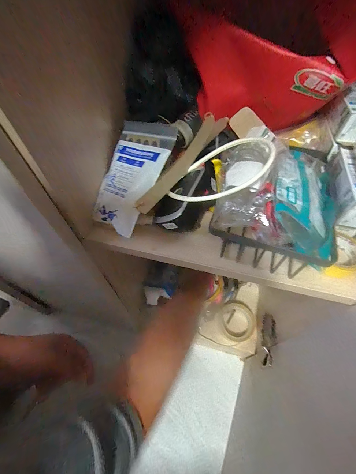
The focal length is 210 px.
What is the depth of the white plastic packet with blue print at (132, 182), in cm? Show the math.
Edges: (160, 123), (118, 234)
Actual size ~ 15.0 cm
Size in pixels = sqrt((160 - 118)**2 + (234 - 123)**2) = 119 px
Depth = focal length * actual size / size in pixels = 210 * 15.0 / 119 = 26.5 cm
